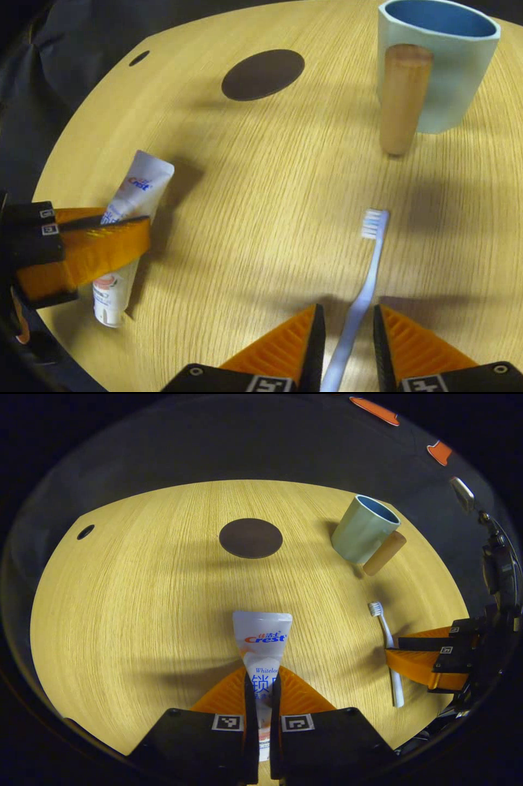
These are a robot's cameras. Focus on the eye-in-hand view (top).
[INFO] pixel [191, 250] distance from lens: 0.221 meters
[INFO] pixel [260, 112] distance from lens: 0.248 meters
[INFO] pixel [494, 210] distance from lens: 0.139 meters
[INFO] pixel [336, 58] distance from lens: 0.249 meters
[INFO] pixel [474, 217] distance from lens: 0.144 meters
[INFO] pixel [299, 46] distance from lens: 0.279 meters
